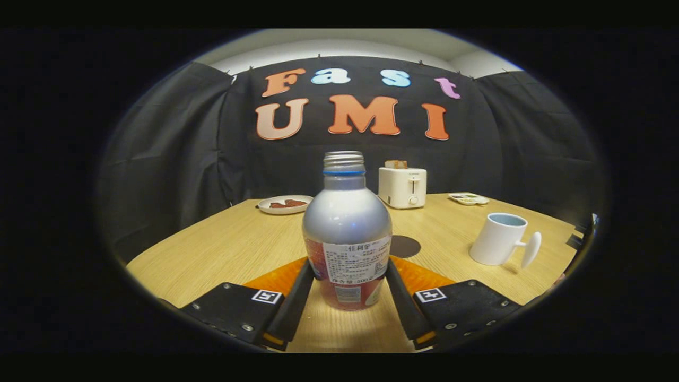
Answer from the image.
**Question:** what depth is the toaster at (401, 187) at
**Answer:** about 46.5 cm

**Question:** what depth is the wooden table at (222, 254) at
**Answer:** about 23.3 cm

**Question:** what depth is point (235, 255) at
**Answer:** about 23.5 cm

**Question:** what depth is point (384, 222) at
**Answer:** about 10.3 cm

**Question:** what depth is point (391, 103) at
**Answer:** about 66.4 cm

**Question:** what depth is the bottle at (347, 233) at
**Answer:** about 9.4 cm

